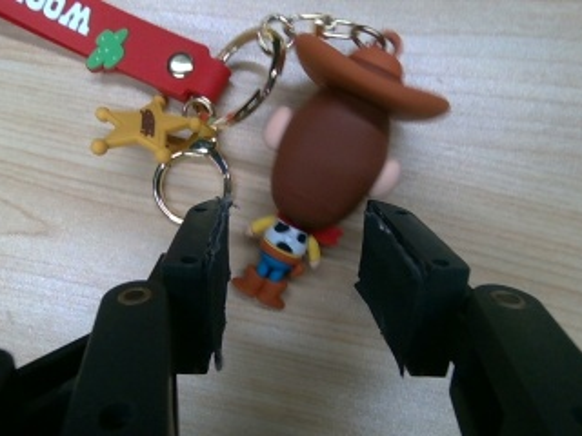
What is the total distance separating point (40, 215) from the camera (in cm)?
11.5

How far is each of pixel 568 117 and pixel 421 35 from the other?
0.161ft

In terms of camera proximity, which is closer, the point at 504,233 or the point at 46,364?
the point at 46,364

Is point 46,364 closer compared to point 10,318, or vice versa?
point 46,364

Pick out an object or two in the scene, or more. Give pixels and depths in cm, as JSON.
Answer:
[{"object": "gold star charm", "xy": [146, 126], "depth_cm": 10.6}, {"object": "flat red strap", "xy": [150, 53], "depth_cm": 11.0}]

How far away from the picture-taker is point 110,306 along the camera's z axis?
62mm

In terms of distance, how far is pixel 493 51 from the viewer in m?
0.120

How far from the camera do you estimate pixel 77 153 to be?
0.379 feet

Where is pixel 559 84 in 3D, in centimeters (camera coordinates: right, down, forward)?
(7.8, -3.9, 12.1)

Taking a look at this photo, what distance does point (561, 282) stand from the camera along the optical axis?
0.394 ft

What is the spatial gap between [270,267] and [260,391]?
43mm

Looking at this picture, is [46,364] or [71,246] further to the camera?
[71,246]

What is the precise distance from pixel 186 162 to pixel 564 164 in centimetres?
11.1

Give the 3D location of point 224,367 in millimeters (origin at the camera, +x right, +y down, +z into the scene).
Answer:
(-20, 45, 116)

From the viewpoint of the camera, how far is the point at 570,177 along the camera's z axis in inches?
4.75

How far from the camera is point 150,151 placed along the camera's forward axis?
0.382ft

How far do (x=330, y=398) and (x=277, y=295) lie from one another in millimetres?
35

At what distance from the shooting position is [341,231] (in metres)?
0.111
